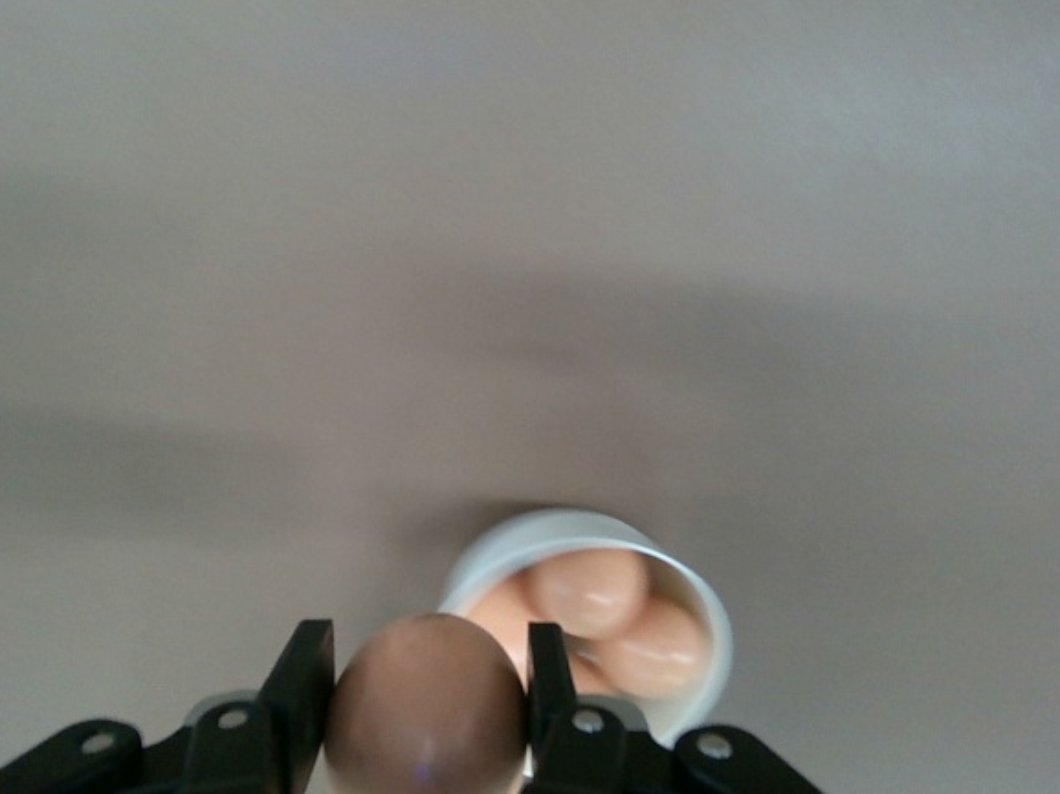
[INFO] the egg located at (591,591) measured width: 1.8 inches
